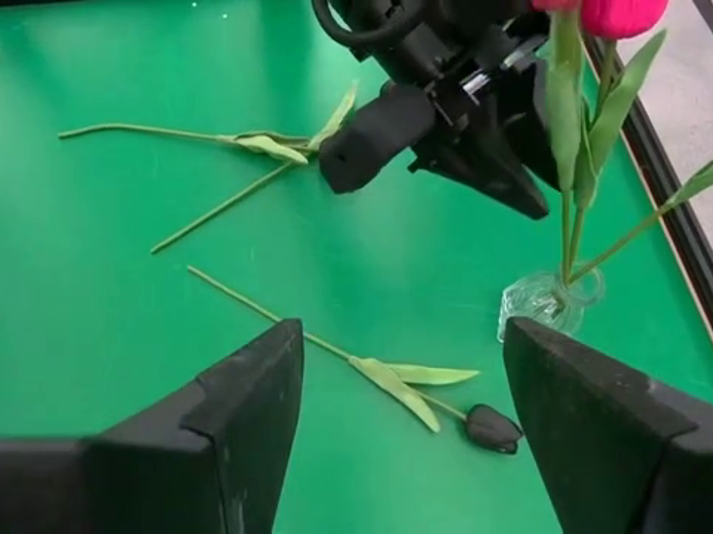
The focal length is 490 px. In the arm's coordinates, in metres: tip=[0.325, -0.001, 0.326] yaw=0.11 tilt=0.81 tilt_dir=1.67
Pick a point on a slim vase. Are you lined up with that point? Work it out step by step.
Slim vase: pixel (544, 303)
Where the gripper would land, going straight down: (364, 460)
Gap right in the picture ≈ 0.150 m
Gap up in the picture ≈ 0.117 m
Picture right, in the arm's axes = (cos(yaw), sin(yaw)) = (cos(0.11), sin(0.11)) = (0.994, 0.110)
Picture up, in the arm's axes = (-sin(yaw), cos(yaw)) = (-0.110, 0.994)
Move = gap right × picture right + gap up × picture up = 0.150 × (0.994, 0.110) + 0.117 × (-0.110, 0.994) = (0.136, 0.133) m
Goal = tip + move = (0.325, -0.001) + (0.136, 0.133) = (0.461, 0.132) m
Distance to move = √(0.136² + 0.133²) = 0.190 m
Lined up (within 0.02 m)? 0.190 ≥ 0.02, so no
